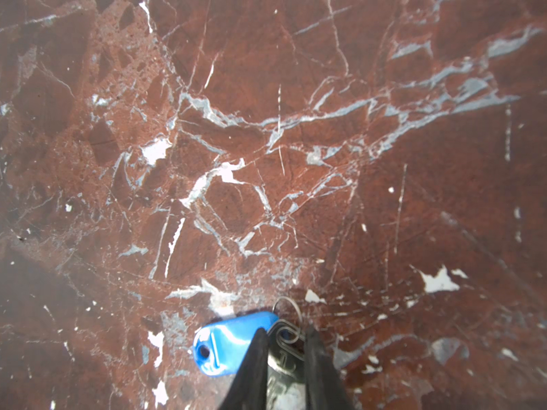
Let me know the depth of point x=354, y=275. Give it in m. 0.097
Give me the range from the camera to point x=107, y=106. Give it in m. 0.162
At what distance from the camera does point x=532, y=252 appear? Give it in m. 0.078
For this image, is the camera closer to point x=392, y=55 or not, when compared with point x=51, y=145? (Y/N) Y
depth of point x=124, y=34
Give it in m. 0.165
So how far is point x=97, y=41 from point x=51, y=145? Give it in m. 0.079
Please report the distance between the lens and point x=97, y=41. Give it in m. 0.174
